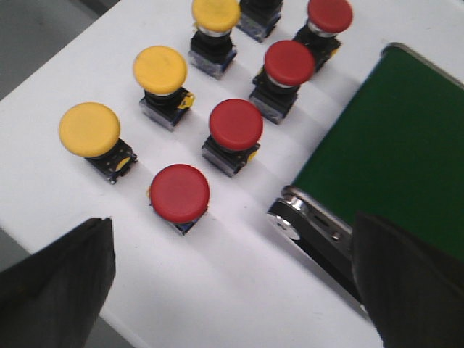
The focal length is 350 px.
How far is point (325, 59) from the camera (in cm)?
32.4
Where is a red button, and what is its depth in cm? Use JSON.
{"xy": [179, 188], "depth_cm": 22.6}
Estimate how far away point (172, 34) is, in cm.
34.9
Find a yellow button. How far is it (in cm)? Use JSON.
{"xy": [89, 130], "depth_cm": 23.1}
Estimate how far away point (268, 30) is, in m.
0.345
